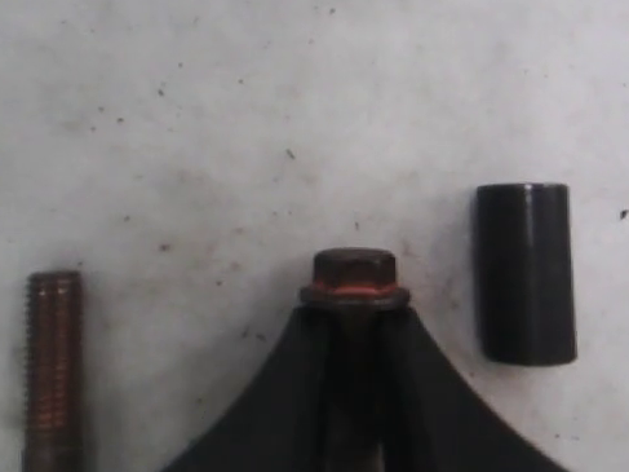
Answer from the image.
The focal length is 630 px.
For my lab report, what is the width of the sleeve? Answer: 1.9 cm
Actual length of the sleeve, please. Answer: 3.4 cm
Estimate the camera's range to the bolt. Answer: 11.0 cm
